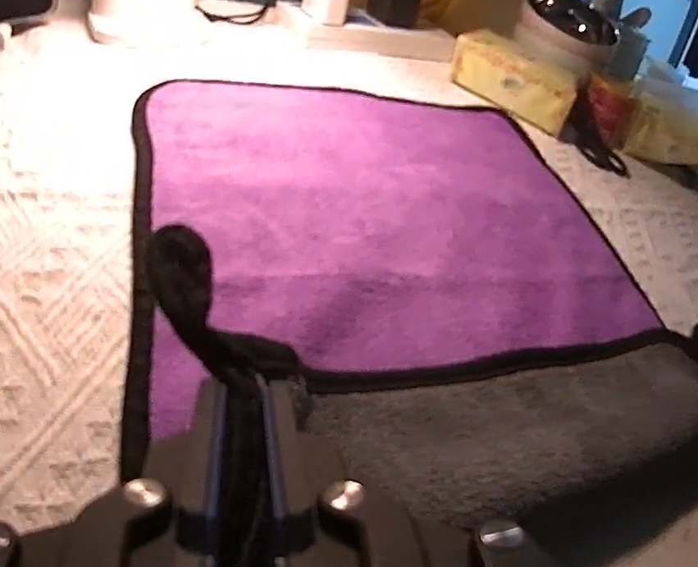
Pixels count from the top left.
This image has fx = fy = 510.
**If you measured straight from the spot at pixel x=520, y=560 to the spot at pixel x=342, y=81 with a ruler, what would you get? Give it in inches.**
15.0 in

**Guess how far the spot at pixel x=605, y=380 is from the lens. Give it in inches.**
8.3 in

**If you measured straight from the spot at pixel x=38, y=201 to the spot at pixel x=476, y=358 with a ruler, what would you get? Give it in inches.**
8.1 in

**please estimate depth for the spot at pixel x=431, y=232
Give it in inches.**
10.2 in

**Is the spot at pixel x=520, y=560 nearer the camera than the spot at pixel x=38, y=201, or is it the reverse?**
the spot at pixel x=520, y=560

